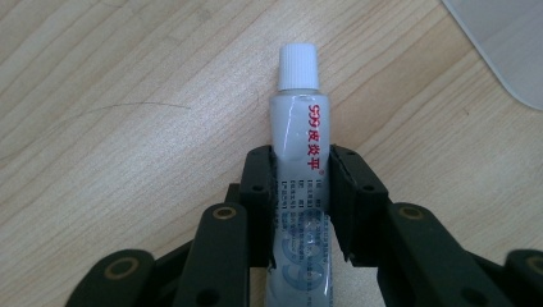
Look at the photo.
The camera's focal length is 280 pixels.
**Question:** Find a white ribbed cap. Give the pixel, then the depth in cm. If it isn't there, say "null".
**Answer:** column 297, row 65, 8 centimeters

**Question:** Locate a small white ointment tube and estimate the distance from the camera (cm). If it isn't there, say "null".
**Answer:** column 301, row 173, 9 centimeters

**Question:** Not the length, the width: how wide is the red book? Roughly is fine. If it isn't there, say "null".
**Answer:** null

